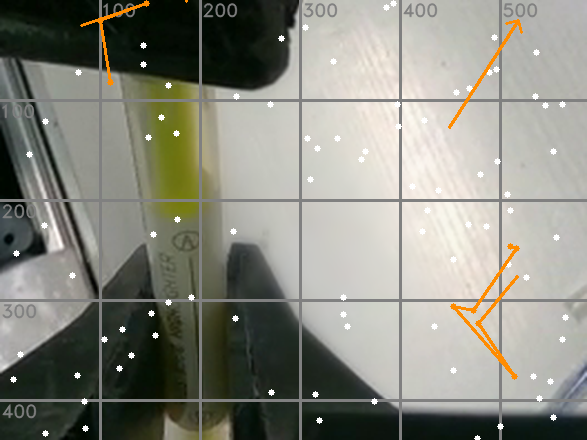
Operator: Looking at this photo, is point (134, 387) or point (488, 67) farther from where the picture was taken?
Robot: Point (488, 67) is deeper.
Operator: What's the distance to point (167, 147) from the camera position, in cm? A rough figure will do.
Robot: Maybe 10 cm.
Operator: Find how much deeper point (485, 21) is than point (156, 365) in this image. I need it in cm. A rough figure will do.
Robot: Around 35 cm, I think.
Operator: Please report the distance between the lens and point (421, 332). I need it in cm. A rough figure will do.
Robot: It's roughly 42 cm from the lens.
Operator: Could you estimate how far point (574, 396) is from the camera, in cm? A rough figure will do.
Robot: That's 41 cm.
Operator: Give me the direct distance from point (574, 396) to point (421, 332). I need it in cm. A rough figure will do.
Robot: Approximately 7 cm.
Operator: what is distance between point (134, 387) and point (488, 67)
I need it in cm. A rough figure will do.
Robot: About 38 cm.
